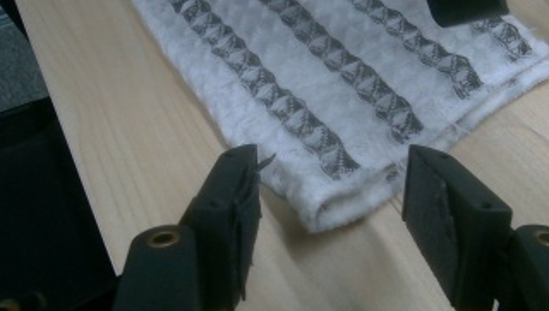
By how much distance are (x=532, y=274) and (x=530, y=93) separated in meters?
0.127

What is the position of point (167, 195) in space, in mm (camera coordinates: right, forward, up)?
(-37, 132, -14)

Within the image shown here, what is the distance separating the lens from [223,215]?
0.229 ft

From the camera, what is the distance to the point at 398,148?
13.3 centimetres

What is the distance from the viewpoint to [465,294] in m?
0.070

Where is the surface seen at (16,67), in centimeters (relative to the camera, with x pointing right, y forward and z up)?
(-54.4, 81.4, 18.6)

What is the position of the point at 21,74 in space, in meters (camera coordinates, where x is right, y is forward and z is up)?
(-0.528, 0.806, 0.169)

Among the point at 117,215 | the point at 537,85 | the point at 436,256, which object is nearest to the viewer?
the point at 436,256

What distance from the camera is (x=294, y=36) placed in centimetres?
16.1

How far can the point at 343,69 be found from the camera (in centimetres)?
15.2

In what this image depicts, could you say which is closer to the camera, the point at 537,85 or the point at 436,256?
the point at 436,256

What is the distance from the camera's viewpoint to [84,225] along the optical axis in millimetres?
228

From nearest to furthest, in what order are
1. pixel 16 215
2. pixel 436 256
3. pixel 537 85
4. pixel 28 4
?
pixel 436 256, pixel 537 85, pixel 28 4, pixel 16 215

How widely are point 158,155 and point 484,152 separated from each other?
4.84 inches

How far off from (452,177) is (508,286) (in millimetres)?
23

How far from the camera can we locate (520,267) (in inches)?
2.34

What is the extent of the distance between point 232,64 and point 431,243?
0.345 feet

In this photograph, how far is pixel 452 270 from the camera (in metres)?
0.072

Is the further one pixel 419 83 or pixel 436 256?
pixel 419 83

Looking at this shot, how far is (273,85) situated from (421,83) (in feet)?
0.198

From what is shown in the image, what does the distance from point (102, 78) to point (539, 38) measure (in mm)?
195

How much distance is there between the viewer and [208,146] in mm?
141
